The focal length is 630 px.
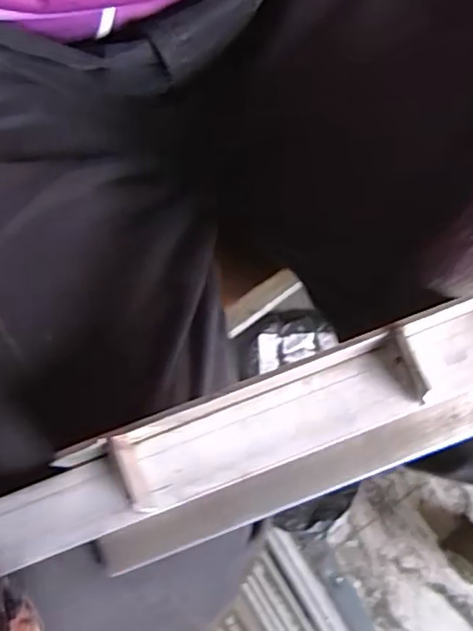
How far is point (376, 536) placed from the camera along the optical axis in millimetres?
652

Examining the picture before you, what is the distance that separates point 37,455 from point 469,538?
0.518 metres

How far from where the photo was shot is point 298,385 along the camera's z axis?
0.724 ft

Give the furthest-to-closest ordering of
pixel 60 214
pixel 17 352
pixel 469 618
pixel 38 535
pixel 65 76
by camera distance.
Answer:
1. pixel 469 618
2. pixel 65 76
3. pixel 60 214
4. pixel 17 352
5. pixel 38 535

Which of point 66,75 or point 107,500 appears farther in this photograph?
point 66,75

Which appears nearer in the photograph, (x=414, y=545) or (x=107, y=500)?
(x=107, y=500)

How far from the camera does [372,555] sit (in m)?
0.648

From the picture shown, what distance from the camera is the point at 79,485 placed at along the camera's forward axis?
0.219 meters

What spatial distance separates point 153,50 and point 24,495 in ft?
0.667

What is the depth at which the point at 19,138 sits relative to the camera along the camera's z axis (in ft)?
0.971

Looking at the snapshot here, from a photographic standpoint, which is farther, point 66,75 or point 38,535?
point 66,75

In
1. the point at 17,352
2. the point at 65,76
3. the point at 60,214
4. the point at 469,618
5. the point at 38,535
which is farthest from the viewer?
the point at 469,618

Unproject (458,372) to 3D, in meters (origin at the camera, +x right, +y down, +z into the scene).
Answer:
(0.079, 0.020, 0.216)

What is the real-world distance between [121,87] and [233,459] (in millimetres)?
196

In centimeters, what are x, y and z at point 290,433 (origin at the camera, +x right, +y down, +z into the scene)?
(1.9, 4.2, 21.5)

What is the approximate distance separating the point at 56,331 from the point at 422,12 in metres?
0.206

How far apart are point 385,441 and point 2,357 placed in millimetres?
145

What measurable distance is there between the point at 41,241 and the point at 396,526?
0.531 meters

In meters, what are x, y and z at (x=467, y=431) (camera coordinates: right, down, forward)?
(0.081, 0.041, 0.212)

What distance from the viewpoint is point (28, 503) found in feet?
0.720

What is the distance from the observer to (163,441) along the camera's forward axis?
0.221 metres

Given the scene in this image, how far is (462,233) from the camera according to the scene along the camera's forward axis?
0.205 metres

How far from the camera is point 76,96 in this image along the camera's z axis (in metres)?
0.316
